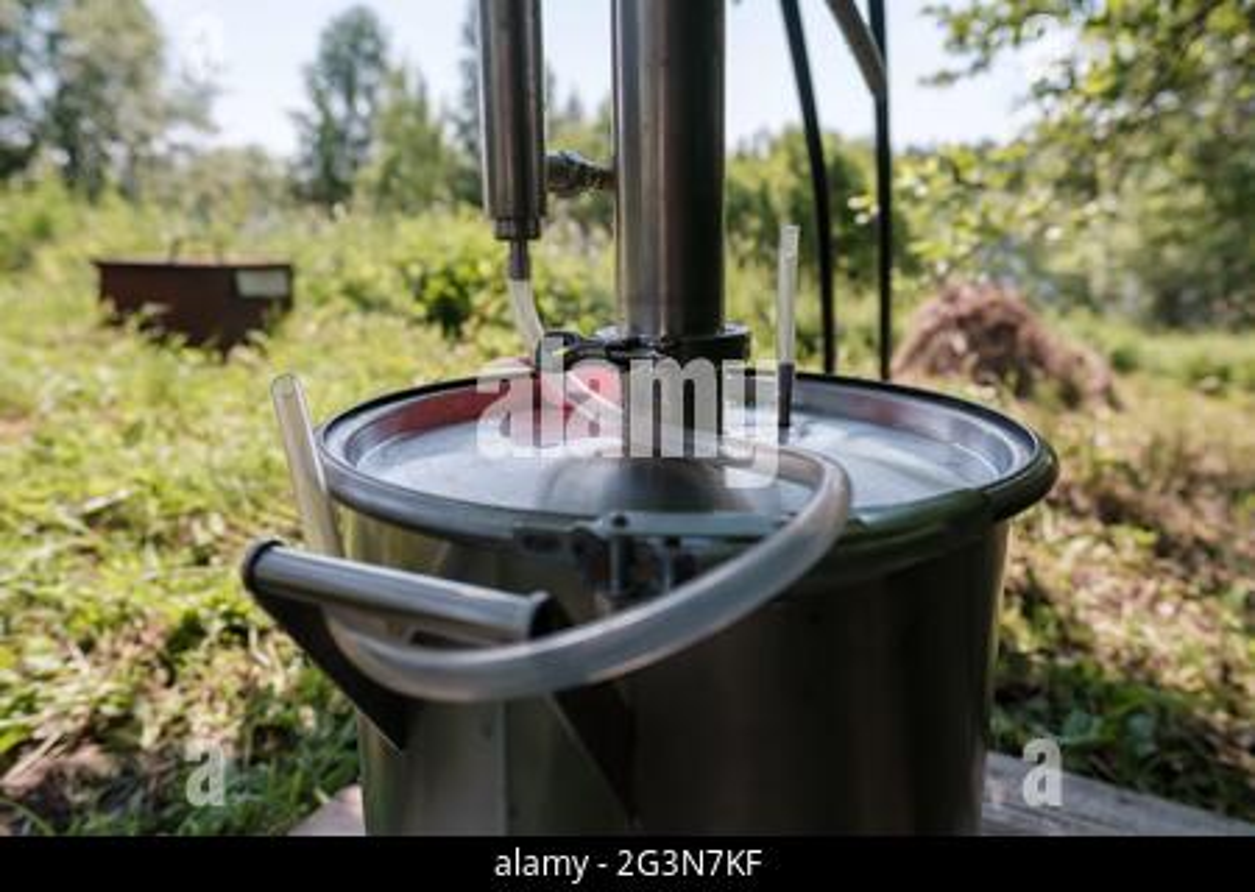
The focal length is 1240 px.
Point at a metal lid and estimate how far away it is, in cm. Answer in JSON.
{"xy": [570, 483], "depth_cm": 69.5}
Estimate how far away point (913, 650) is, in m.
0.640
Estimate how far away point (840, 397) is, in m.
0.876
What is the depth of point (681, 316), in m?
0.715
